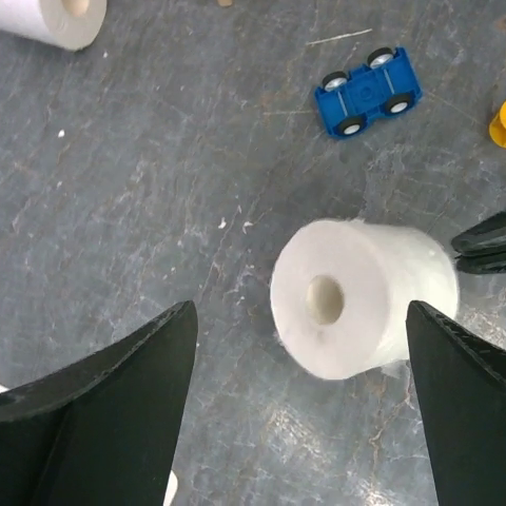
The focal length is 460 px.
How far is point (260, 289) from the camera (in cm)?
43.9
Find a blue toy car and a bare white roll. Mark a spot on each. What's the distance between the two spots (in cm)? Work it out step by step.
Blue toy car: at (367, 95), depth ≈ 43.7 cm
Bare white roll: at (56, 21), depth ≈ 43.5 cm
Offset in the image plane ≈ 30.7 cm
Depth offset = 43.7 - 43.5 = 0.2 cm
Straight-line distance = sqrt(offset in the image plane^2 + depth offset^2) = sqrt(30.7^2 + 0.2^2) = 30.7 cm
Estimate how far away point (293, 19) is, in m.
0.484
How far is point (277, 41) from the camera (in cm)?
48.1
